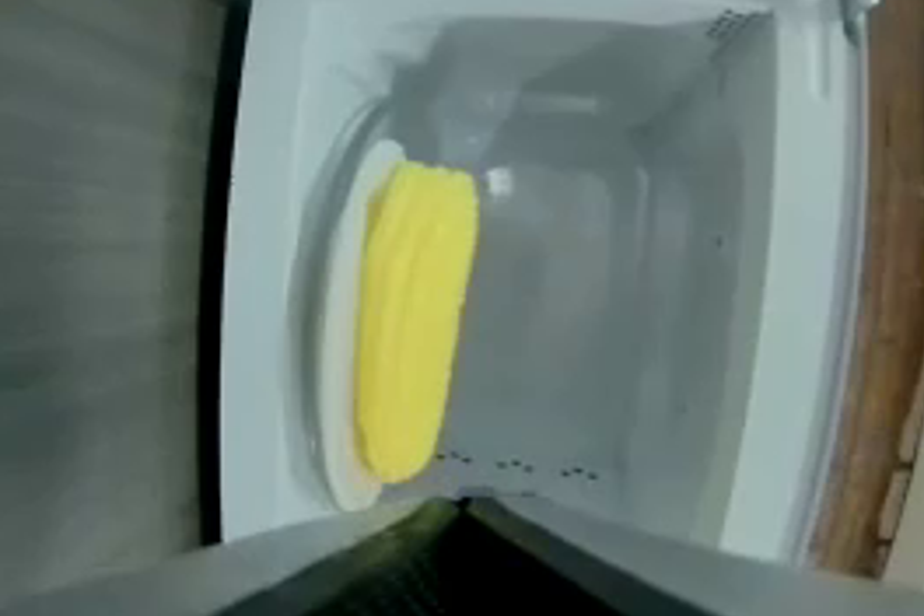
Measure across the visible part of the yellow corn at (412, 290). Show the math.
Real size ≈ 15.7 cm
Endpoints: (385, 481), (430, 166)
Size in the image = √((430 − 385)² + (481 − 166)²) = 318 px
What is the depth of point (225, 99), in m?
0.21
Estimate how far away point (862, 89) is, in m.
0.16
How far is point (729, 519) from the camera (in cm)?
17.2
